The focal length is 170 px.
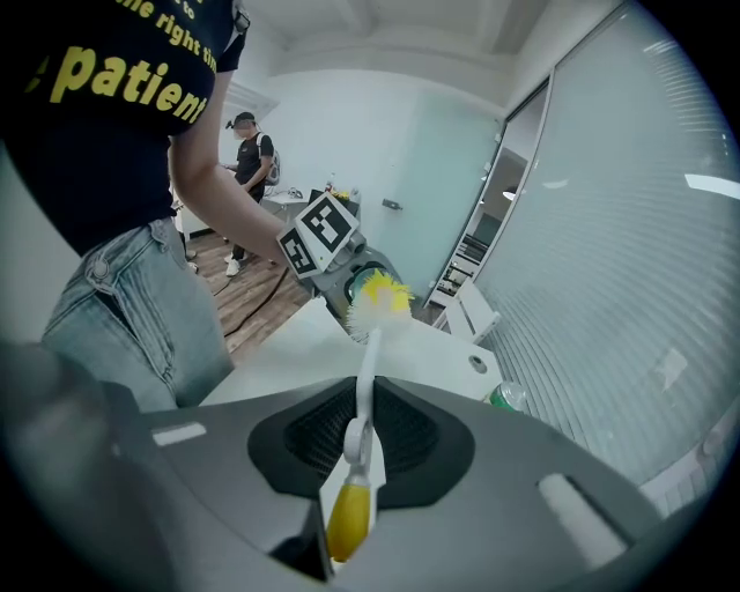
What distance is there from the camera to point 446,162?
1.443m

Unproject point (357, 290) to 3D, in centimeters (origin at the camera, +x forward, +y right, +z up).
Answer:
(23.4, -1.4, 0.0)

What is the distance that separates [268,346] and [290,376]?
7.8 centimetres

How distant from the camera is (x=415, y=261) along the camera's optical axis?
2.013 m

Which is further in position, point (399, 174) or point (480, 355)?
point (399, 174)

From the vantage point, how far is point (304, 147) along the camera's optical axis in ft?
5.675

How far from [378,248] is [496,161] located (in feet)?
5.304

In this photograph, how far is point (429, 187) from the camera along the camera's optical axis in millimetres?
1612

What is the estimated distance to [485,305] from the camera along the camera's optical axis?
2.032 ft

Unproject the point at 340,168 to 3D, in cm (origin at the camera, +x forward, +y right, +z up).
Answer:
(175.9, -32.1, 142.0)

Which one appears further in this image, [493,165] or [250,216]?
[493,165]

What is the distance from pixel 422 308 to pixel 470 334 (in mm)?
1627

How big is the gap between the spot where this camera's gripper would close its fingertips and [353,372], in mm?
236

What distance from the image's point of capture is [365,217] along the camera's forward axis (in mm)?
1945

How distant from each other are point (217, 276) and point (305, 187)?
1477 mm

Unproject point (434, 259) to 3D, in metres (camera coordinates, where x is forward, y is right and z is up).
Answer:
(1.939, 0.768, 0.366)

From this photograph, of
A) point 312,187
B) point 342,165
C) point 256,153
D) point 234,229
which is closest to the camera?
point 234,229

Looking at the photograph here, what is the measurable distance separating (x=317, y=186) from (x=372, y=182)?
70.5cm

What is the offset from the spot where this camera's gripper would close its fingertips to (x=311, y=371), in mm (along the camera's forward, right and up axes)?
(185, -96, -94)

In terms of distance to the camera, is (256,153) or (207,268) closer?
(256,153)

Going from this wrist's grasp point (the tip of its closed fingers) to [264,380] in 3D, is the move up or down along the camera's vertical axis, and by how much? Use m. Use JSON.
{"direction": "down", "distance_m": 0.097}

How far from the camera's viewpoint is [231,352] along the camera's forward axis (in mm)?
985

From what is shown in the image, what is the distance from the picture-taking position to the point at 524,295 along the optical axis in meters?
0.528

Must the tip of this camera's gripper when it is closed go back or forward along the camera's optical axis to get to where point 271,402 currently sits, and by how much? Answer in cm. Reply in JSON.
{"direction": "back", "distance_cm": 4.0}

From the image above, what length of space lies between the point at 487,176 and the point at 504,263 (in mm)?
1326

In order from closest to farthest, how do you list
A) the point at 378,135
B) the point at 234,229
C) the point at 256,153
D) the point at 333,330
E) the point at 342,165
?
the point at 234,229
the point at 333,330
the point at 256,153
the point at 378,135
the point at 342,165

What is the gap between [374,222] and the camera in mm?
1943
